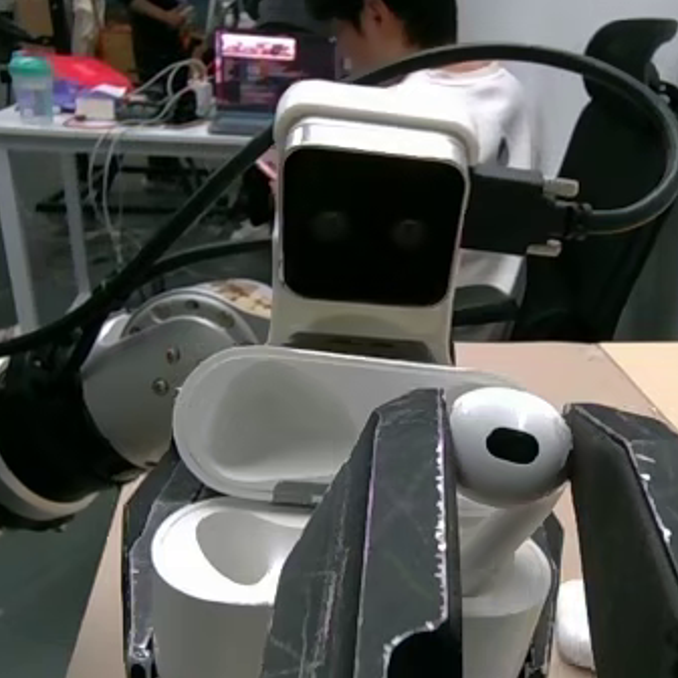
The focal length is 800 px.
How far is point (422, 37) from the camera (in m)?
1.119
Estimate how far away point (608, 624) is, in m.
0.077
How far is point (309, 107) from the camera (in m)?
0.170
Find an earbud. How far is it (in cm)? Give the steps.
Position in the image: (509, 434)
Endpoints: (510, 390), (510, 505)
Size in the image = 505 - 390 = 115 px
Actual size ~ 1.4 cm
Distance from the camera = focal length * actual size / size in the image = 800 * 1.4 / 115 = 9.7 cm
